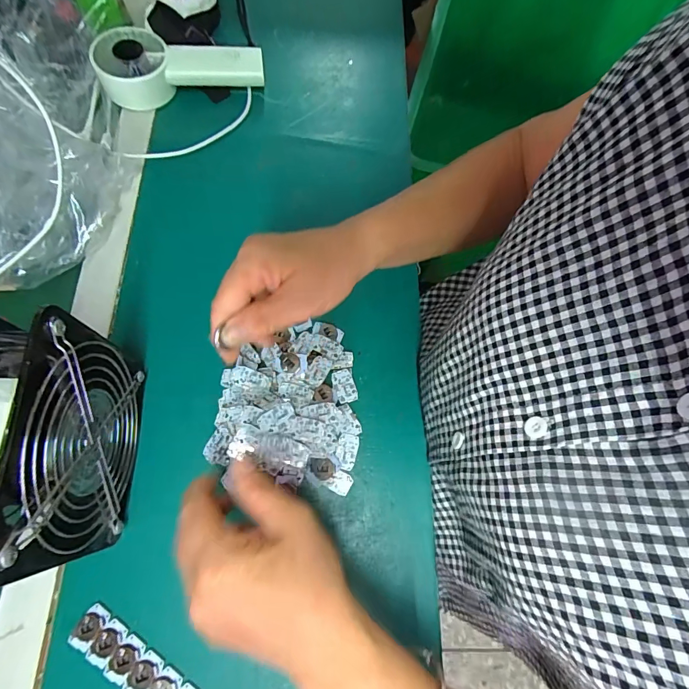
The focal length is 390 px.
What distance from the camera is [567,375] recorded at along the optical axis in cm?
21.4

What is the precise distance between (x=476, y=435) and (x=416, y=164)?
35.6cm

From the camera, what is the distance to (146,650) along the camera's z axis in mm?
296

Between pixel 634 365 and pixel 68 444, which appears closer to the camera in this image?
pixel 634 365

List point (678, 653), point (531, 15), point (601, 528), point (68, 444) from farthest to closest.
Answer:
point (531, 15) → point (68, 444) → point (601, 528) → point (678, 653)

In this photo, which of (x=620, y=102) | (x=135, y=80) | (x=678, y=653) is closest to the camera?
(x=678, y=653)

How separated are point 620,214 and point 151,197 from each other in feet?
1.402

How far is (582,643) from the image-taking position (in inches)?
7.19

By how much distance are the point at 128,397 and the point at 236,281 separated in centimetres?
15.5

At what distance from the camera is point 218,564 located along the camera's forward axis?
0.658 ft

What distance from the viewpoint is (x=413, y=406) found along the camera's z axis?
36.6 cm

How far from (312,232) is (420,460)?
0.217 m

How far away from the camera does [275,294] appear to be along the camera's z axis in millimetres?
253

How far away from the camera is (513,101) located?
38.79 inches

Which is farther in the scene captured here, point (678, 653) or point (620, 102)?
point (620, 102)

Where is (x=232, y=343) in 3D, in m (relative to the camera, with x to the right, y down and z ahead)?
(-0.074, -0.001, 0.257)

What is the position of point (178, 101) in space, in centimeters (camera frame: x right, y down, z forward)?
(-19.3, -28.2, 45.4)

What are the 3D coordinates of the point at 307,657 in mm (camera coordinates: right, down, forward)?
(-19, 161, 201)

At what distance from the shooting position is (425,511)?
334 mm

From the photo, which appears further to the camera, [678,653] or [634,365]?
[634,365]

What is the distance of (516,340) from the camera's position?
0.234 m

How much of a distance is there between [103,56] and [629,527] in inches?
23.39

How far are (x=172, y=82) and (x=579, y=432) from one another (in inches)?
20.40
